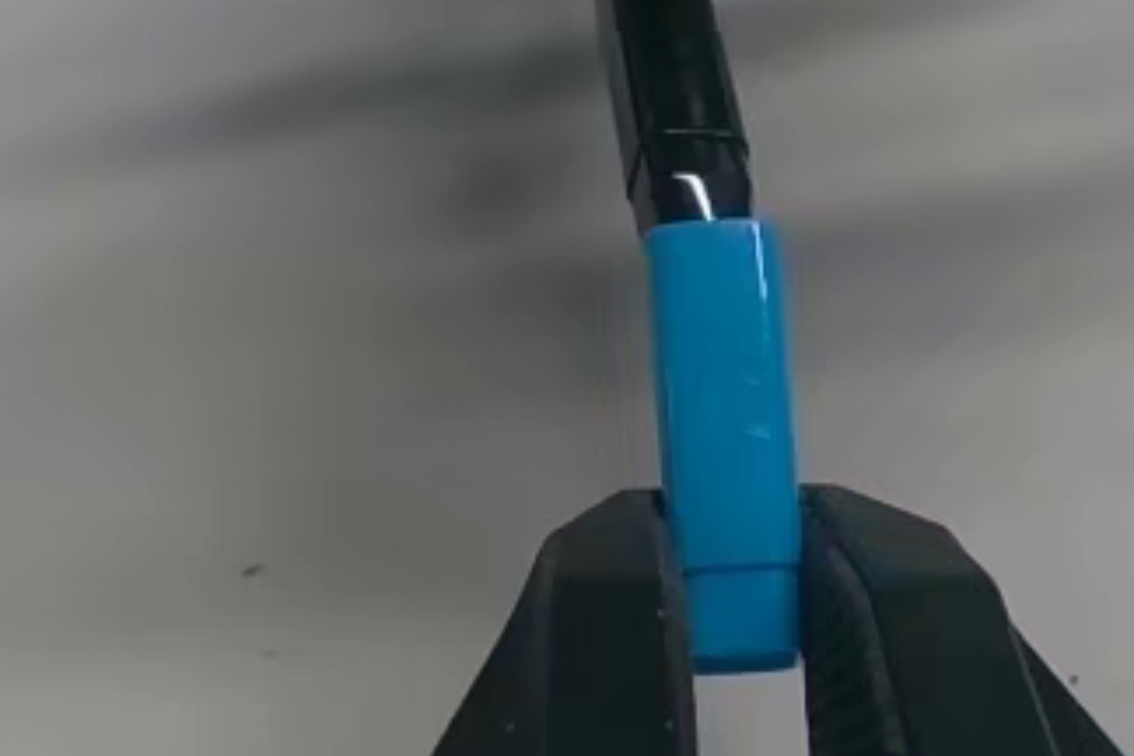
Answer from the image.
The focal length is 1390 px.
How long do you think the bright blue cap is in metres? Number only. 0.034
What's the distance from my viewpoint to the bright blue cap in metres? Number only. 0.100
